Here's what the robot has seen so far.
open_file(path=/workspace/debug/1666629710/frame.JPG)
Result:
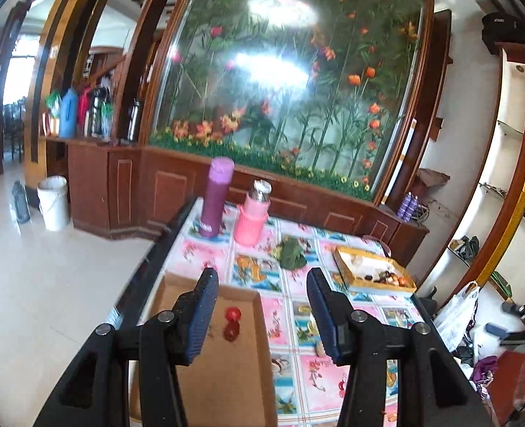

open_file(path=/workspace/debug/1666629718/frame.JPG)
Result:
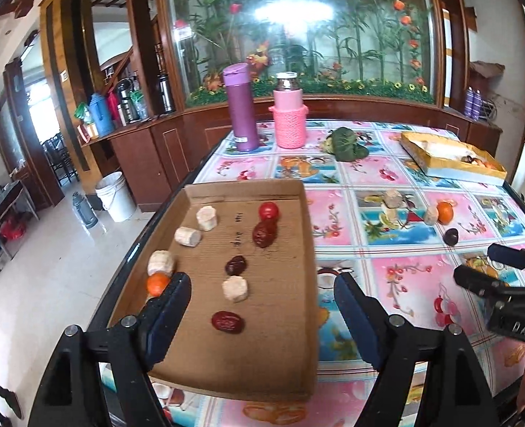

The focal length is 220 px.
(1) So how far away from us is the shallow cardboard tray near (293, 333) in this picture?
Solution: 19.3 centimeters
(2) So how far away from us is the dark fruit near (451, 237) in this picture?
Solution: 23.2 centimeters
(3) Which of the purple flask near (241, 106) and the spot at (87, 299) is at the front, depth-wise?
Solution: the purple flask near (241, 106)
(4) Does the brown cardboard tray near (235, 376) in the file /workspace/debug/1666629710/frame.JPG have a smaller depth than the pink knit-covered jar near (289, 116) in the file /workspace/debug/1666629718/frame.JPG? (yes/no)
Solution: yes
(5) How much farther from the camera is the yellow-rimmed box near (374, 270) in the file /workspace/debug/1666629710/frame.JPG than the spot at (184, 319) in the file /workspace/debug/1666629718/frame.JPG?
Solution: 51.1 centimeters
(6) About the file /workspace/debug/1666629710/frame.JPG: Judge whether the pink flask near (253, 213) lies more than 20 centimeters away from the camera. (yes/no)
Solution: yes
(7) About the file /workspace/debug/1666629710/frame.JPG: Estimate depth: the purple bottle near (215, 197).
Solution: 58.4 centimeters
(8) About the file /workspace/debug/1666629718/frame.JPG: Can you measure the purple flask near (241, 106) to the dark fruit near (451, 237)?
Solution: 49.9 centimeters
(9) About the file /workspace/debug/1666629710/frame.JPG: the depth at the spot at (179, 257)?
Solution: 52.1 centimeters
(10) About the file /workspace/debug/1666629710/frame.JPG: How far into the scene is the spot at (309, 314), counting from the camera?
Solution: 47.1 centimeters
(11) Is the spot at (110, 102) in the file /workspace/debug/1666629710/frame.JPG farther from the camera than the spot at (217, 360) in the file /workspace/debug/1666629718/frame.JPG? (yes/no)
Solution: yes
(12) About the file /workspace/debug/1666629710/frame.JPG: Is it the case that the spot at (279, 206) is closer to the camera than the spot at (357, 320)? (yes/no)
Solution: no
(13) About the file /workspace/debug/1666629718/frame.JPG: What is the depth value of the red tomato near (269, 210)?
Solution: 30.9 centimeters
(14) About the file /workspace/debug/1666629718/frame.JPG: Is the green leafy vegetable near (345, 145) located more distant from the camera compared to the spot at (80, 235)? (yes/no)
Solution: no
